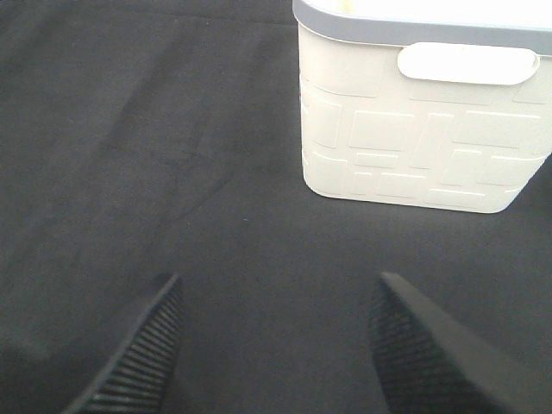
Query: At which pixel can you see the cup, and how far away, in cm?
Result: I can't see the cup here.
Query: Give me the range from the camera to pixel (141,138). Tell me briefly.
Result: The range from the camera to pixel (141,138) is 51.0 cm.
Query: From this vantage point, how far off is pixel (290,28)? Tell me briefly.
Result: Pixel (290,28) has a depth from the camera of 66.4 cm.
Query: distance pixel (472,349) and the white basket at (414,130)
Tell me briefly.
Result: The real-world distance between pixel (472,349) and the white basket at (414,130) is approximately 30.2 cm.
